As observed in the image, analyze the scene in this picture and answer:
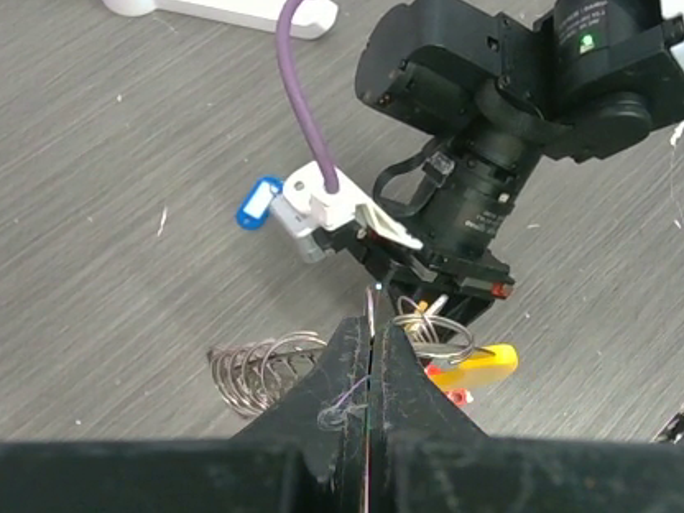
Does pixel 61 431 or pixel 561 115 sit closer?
pixel 561 115

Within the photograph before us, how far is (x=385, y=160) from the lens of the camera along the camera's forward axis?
0.536 meters

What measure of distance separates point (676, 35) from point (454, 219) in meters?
0.147

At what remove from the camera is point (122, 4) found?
1.870ft

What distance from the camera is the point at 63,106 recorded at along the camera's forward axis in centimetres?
54.7

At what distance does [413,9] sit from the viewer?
1.040ft

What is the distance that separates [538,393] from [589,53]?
0.264 meters

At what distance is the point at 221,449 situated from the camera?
1.39 inches

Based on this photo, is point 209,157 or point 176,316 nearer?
point 176,316

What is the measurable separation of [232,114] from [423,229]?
243 millimetres

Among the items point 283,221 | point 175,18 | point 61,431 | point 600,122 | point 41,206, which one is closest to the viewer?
point 600,122

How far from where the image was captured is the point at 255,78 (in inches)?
22.12

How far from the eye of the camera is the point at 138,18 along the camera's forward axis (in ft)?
1.907

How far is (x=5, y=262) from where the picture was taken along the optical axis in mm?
496

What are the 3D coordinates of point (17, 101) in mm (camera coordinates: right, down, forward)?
(-270, -130, 547)

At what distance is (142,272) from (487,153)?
0.282m

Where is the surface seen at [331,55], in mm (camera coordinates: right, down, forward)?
(-9, -179, 573)

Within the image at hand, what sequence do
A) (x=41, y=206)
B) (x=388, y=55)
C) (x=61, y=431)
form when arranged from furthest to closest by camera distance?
(x=41, y=206) → (x=61, y=431) → (x=388, y=55)

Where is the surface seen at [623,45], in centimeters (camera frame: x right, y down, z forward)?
(12.8, -9.6, 28.3)

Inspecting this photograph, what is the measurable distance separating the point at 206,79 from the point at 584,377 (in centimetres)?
39.4

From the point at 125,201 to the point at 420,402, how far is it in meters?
0.464

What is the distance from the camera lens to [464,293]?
1.291 ft

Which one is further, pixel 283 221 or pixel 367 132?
pixel 367 132
